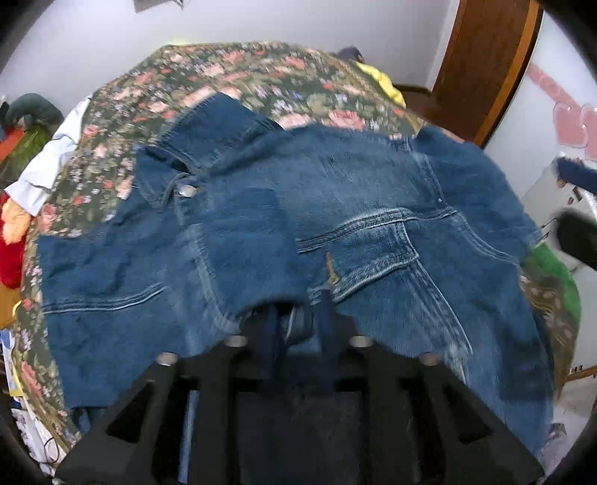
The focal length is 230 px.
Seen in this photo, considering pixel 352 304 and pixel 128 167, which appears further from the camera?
pixel 128 167

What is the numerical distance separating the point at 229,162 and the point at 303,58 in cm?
39.6

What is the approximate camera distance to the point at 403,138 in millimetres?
259

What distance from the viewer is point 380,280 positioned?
159mm

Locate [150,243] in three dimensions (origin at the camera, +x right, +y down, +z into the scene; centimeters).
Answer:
(-16.7, 0.3, 22.1)

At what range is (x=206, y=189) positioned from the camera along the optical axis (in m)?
0.249

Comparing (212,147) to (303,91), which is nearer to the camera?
(212,147)

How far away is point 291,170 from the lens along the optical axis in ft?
0.778

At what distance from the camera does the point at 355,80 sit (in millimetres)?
387

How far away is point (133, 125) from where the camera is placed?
0.291 m

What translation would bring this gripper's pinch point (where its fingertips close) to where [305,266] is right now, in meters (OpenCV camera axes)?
(0.006, -0.015, 0.046)

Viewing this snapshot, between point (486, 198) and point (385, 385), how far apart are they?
23.0cm

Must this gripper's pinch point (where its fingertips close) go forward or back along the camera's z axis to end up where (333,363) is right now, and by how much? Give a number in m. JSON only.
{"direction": "back", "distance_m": 0.058}

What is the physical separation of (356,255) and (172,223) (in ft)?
0.656

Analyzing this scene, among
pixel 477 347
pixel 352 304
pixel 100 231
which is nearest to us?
pixel 477 347

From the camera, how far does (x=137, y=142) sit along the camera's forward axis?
0.917ft

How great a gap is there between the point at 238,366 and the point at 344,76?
1.727ft

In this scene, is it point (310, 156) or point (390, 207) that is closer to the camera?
point (390, 207)

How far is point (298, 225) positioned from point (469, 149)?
0.232m

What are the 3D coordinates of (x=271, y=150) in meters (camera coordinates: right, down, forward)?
(-0.030, -0.102, 0.247)

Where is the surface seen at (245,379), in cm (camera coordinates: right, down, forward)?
(-1.7, 4.6, 6.5)

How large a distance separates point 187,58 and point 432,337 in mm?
764

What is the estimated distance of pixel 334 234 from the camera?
7.27 inches

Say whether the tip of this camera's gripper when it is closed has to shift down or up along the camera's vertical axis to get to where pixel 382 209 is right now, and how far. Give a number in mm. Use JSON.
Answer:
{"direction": "up", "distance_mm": 62}

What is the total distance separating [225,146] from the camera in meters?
0.246

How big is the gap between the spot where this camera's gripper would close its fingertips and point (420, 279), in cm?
9.2

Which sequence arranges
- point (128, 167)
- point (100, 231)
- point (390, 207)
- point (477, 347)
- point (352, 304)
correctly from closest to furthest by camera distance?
point (477, 347) → point (352, 304) → point (390, 207) → point (100, 231) → point (128, 167)
